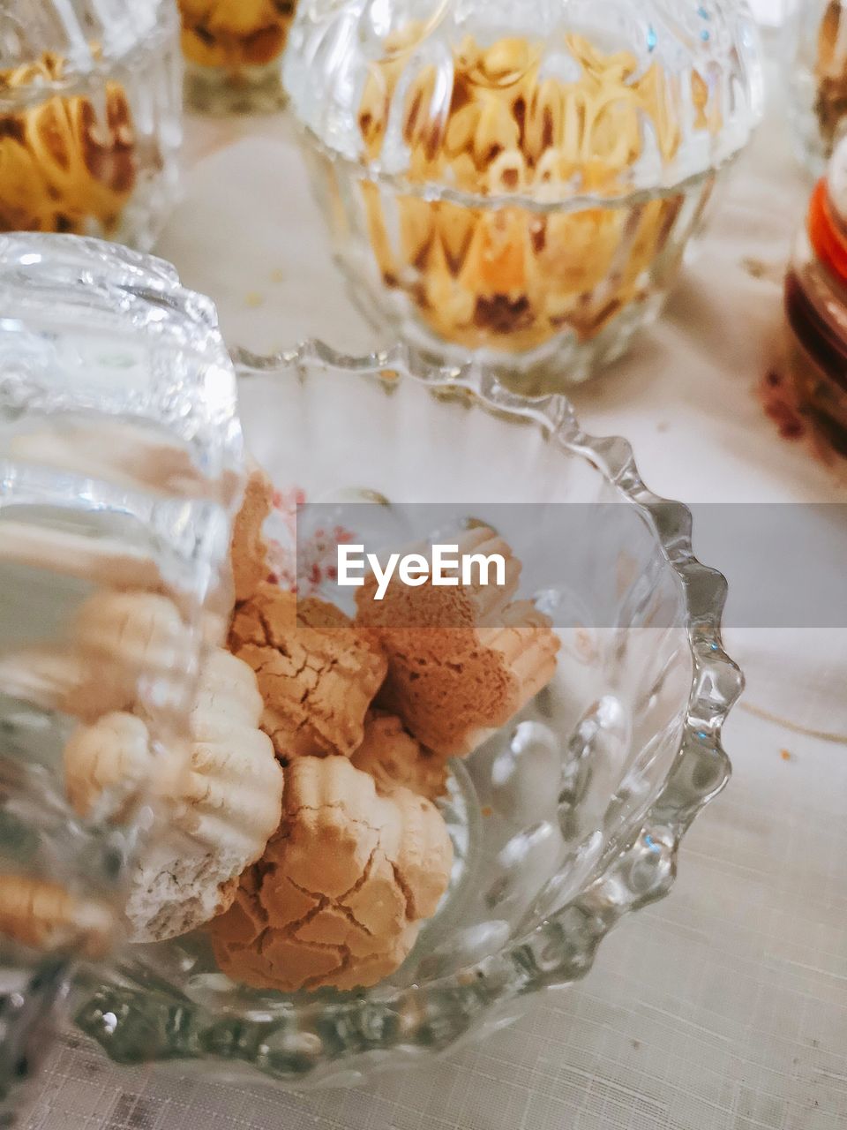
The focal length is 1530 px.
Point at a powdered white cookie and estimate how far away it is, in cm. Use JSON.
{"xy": [196, 803], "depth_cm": 24.3}
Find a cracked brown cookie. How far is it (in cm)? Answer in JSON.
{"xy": [335, 884], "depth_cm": 25.9}
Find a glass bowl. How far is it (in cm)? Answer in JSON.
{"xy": [535, 773], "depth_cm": 30.9}
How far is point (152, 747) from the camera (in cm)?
22.4
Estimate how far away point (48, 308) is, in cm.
25.5
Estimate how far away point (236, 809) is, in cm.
25.1
